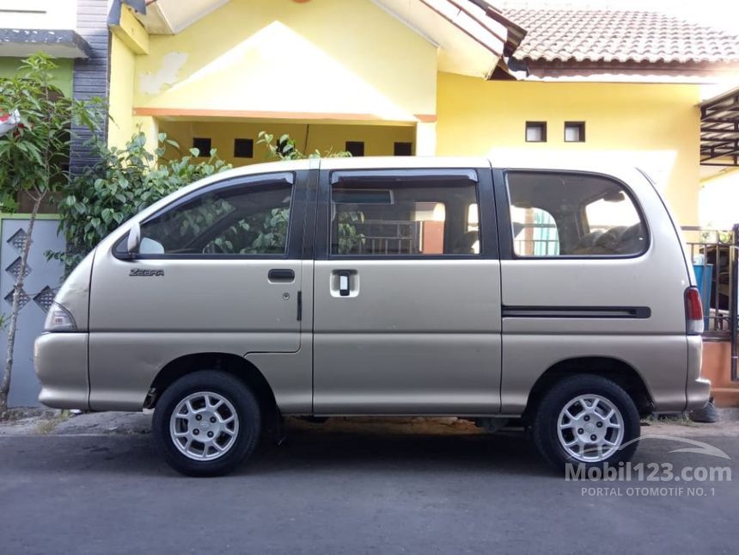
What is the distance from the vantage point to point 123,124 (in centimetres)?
794

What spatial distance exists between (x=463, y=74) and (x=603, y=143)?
2121 millimetres

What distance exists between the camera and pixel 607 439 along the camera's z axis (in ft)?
15.8

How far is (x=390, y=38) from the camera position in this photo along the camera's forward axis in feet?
27.7

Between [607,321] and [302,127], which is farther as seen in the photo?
[302,127]

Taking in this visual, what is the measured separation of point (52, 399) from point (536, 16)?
9671 millimetres

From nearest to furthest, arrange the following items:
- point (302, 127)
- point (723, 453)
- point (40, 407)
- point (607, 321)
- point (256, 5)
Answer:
point (607, 321), point (723, 453), point (40, 407), point (256, 5), point (302, 127)

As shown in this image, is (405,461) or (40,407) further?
(40,407)

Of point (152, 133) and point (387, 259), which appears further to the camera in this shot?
point (152, 133)

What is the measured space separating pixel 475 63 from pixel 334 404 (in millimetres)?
5527

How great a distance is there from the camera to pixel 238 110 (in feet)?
27.1

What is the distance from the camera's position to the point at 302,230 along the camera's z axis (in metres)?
4.80

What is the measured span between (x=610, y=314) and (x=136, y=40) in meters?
6.03

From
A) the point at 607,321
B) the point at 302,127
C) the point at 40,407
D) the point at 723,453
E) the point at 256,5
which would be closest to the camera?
the point at 607,321

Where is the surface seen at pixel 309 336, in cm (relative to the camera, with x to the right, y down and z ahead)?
(-40, 39, 470)

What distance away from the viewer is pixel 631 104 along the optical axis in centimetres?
945

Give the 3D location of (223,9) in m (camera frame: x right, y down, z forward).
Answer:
(-1.75, -3.21, 8.37)

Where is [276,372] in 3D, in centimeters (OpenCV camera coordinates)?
(-63, 64, 472)

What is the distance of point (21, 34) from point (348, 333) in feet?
16.2

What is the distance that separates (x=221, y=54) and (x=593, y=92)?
4.95 meters

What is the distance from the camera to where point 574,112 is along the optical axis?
947 cm

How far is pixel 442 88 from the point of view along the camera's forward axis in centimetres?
959

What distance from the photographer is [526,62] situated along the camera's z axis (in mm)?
8281
